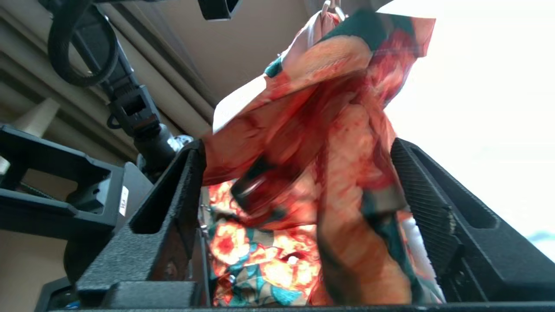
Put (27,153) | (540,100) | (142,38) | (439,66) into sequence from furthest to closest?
(142,38) > (439,66) > (540,100) > (27,153)

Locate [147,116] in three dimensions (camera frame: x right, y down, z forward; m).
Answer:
(-0.279, -0.089, 0.596)

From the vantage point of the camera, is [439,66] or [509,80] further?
[439,66]

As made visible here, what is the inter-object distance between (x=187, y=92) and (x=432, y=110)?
1.246 metres

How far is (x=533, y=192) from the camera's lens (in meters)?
0.338

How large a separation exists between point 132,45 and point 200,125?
49.9 centimetres

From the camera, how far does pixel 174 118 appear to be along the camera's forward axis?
1.458 m

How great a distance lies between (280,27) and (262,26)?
104mm

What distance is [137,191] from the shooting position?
0.370 meters

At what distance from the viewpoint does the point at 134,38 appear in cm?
120.5

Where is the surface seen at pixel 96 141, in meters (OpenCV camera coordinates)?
(-1.008, -0.092, 1.539)

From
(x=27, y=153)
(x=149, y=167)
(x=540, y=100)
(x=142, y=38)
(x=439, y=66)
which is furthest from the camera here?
(x=142, y=38)

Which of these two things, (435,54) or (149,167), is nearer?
(435,54)

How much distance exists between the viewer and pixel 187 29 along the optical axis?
4.303 feet

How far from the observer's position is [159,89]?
52.67 inches

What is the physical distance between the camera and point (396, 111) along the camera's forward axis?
50.3 cm

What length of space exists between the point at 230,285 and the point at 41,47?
4.495ft

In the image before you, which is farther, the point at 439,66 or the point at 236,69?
the point at 236,69

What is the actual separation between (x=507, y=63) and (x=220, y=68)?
1284mm

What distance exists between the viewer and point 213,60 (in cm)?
144.7

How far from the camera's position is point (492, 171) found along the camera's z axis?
0.375 m

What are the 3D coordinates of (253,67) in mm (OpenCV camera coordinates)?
(-140, -506, 1567)

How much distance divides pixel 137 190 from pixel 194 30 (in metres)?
1.175
